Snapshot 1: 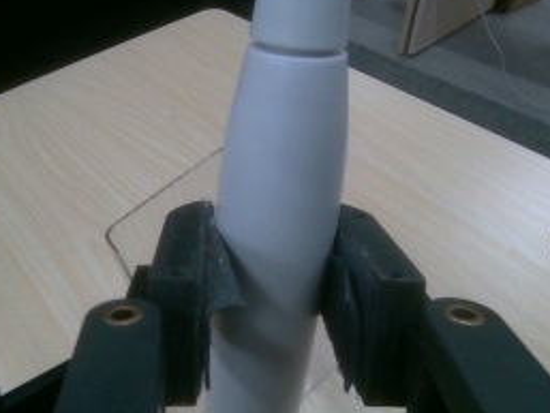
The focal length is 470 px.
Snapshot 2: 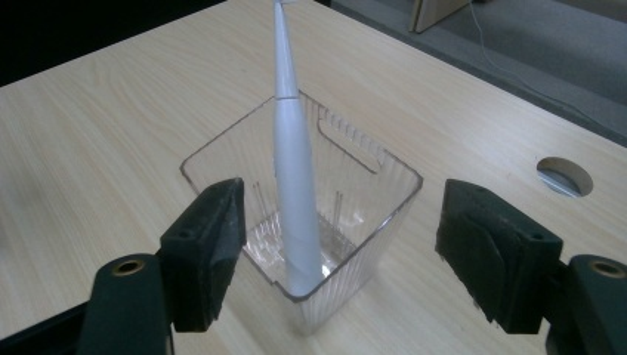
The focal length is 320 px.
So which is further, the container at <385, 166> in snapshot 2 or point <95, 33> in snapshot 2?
point <95, 33> in snapshot 2
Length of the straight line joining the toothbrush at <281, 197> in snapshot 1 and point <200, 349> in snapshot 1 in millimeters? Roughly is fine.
30 mm
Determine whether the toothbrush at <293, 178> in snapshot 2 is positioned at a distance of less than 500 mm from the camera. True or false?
true
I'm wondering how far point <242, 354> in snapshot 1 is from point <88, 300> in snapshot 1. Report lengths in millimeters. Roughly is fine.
268 mm
